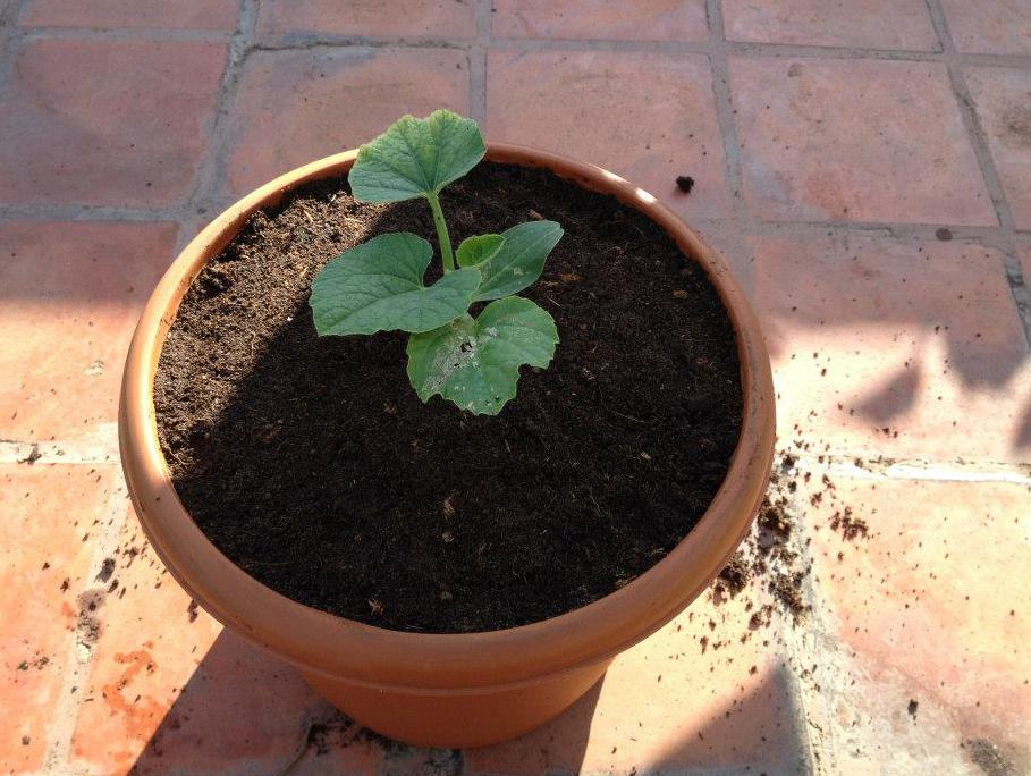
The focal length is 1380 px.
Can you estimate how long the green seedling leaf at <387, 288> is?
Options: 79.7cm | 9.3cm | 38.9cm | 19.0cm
9.3cm
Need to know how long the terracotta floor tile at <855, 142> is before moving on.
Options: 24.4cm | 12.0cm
24.4cm
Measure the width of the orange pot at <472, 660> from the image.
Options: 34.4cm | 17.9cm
34.4cm
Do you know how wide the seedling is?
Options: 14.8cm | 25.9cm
14.8cm
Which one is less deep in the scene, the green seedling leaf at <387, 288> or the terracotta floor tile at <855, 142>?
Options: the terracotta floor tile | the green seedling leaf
the green seedling leaf
